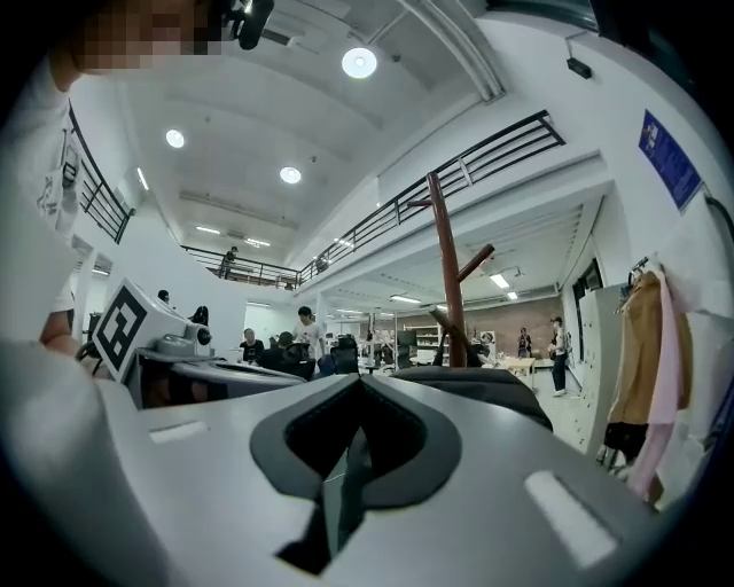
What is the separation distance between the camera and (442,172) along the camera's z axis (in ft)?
7.538

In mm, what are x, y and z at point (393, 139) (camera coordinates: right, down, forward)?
(666, -3445, 3199)

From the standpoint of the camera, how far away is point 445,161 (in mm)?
2298

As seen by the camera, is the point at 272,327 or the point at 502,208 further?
the point at 272,327

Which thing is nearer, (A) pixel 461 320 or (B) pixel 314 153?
(A) pixel 461 320

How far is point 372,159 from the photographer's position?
3.738 m

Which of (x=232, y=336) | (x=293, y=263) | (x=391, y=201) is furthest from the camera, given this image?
(x=293, y=263)

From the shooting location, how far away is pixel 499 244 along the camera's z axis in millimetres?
2429

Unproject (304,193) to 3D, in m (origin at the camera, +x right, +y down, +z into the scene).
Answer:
(-2.086, -3.361, 5.386)

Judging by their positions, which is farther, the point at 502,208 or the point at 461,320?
the point at 502,208

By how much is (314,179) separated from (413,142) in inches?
129.62

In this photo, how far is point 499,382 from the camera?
18.0 cm

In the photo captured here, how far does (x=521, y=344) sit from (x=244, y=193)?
1081.2 cm

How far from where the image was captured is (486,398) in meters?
0.169

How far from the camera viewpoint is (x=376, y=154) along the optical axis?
361.0 cm

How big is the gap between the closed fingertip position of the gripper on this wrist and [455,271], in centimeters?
31.5

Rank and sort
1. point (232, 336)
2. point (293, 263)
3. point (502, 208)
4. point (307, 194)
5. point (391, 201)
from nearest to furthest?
point (502, 208)
point (391, 201)
point (232, 336)
point (307, 194)
point (293, 263)

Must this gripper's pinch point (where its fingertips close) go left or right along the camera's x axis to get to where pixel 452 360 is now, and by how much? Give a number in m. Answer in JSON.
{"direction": "right", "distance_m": 0.175}

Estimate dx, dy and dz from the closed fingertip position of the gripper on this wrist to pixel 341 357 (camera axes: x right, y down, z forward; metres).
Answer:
(-0.367, 1.013, 2.531)

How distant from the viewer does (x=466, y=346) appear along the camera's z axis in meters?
0.269

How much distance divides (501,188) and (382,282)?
3095mm

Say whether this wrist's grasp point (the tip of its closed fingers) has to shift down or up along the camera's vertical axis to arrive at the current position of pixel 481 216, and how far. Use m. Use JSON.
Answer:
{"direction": "up", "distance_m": 0.868}

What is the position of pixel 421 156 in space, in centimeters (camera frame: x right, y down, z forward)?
(109.4, -258.2, 277.9)

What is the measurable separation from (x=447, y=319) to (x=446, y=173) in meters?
2.891

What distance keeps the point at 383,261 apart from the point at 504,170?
2167mm

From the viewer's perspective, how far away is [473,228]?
169.0 centimetres

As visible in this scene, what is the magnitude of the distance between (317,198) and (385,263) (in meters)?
4.484
